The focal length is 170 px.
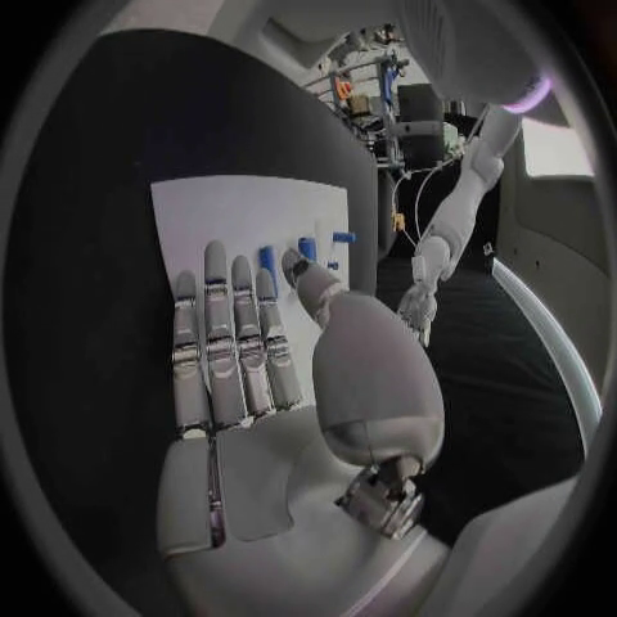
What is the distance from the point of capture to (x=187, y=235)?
0.116m

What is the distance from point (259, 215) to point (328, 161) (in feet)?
0.664

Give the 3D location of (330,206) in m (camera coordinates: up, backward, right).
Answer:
(0.153, -0.301, 0.052)

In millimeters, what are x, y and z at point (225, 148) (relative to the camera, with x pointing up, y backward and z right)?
(120, -127, -73)

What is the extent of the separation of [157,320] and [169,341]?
0.017 meters

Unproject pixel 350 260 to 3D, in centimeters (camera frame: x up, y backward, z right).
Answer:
(10.1, -44.0, 12.4)

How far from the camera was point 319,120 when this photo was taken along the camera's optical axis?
0.240 metres

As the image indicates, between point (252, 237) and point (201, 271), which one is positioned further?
point (252, 237)

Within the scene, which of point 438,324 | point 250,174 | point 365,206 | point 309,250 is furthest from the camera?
point 438,324

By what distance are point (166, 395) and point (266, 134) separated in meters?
0.240

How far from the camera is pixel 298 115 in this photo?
197 millimetres

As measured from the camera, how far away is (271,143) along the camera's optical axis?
6.70 inches

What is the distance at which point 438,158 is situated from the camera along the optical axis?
852mm

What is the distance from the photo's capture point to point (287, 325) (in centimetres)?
24.3

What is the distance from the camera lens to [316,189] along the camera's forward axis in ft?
0.843

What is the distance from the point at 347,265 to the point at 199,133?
373 mm

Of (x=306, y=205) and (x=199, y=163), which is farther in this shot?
(x=306, y=205)

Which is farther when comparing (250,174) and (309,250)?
(309,250)

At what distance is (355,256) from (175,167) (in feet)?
1.476

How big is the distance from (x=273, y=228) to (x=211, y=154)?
95 mm

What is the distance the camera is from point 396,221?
73.04 inches

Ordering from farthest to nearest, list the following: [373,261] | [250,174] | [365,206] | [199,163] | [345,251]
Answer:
[373,261], [365,206], [345,251], [250,174], [199,163]

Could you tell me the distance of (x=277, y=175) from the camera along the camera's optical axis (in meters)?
0.187
